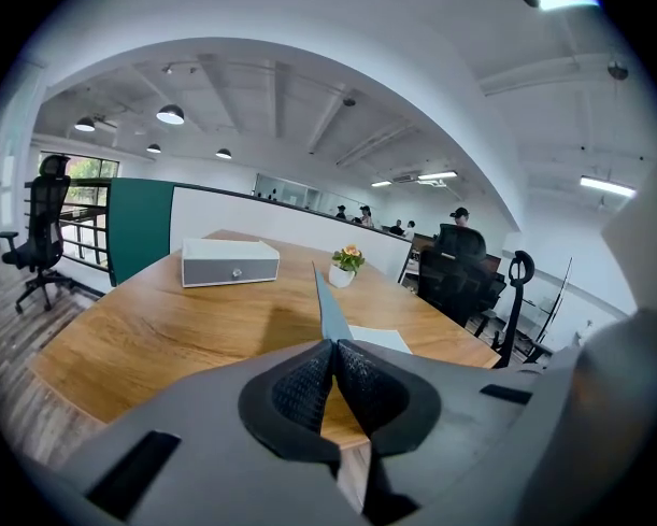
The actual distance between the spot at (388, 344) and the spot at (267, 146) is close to 636.1 cm.
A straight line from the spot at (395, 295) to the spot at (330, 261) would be 37.5 cm long.
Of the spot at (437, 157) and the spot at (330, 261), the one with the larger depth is the spot at (437, 157).
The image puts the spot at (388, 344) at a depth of 30.8 cm.
